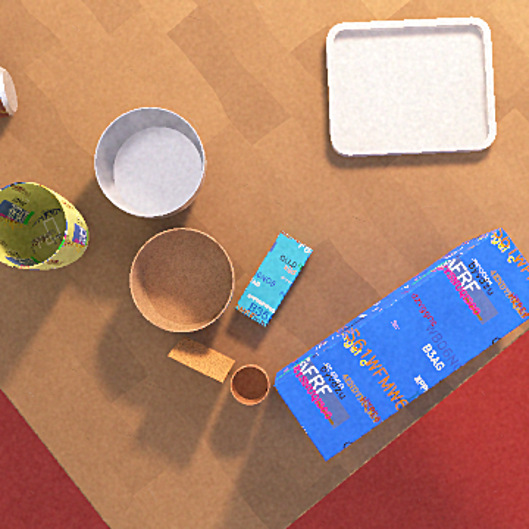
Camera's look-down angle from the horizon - 87 deg
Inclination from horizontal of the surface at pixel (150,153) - 0 deg
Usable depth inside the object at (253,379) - 0.03 meters
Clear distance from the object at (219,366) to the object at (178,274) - 0.01 meters
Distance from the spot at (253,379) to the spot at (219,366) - 0.04 meters
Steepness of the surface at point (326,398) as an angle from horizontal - 0 deg
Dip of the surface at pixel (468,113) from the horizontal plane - 0 deg
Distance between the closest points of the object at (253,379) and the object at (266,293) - 0.04 meters
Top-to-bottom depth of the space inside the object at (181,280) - 0.05 meters
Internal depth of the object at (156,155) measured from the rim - 0.06 meters
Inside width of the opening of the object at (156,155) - 0.11 meters
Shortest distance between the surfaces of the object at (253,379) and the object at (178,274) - 0.06 meters
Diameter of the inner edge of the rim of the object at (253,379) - 0.04 meters
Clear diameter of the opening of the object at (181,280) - 0.11 meters
